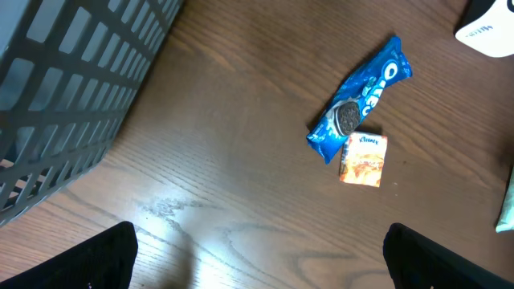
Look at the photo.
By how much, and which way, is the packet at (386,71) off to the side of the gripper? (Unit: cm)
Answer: Right: 16.7 centimetres.
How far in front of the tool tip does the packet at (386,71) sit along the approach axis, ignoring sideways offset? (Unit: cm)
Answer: 27.6 centimetres.
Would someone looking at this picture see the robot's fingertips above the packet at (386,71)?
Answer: No.
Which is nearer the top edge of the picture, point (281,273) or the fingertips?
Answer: The fingertips.
